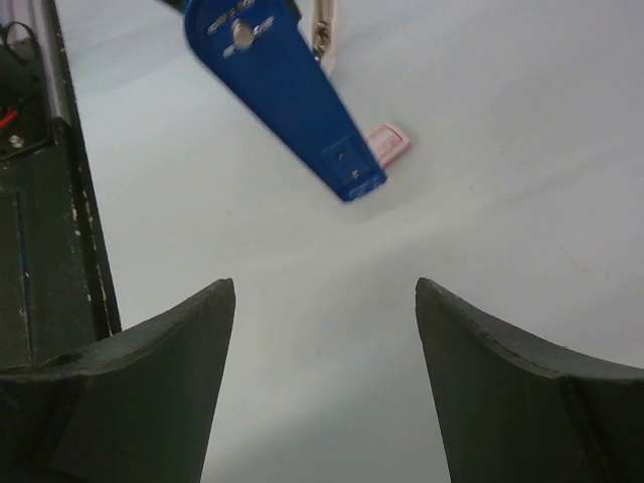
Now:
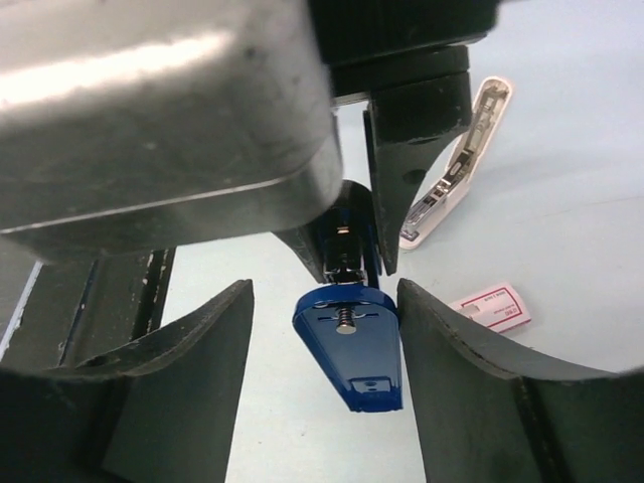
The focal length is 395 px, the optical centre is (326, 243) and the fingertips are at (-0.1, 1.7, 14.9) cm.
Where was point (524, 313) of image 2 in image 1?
[404, 139]
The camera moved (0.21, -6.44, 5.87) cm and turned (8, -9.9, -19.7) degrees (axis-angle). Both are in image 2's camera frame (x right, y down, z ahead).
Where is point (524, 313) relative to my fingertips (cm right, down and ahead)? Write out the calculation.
Match in image 1: (404, 139)
Lens distortion: small
With the camera's turn undone = (404, 139) rotated by (-8, 9.9, 19.7) degrees = (497, 236)
Disparity in y = 236 − 313 = -77 px
Pixels from centre = 236 − 243 = -7 px
Depth = (focal length × move down − pixels from centre × move ahead) / disparity = (395 × (-6.44) − (-7) × 5.87) / (-77) = (-2543.8 − (-41.09)) / (-77) = -2502.71 / (-77) = 32.5 cm
Right of the camera ≈ 16.5 cm
Down from the camera ≈ 5.8 cm
From the fingertips = (right, down, depth) − fingertips = (16.5, 5.8, 32.5) − (-0.1, 1.7, 14.9) = (16.6, 4.1, 17.6) cm
Between the fingers? no
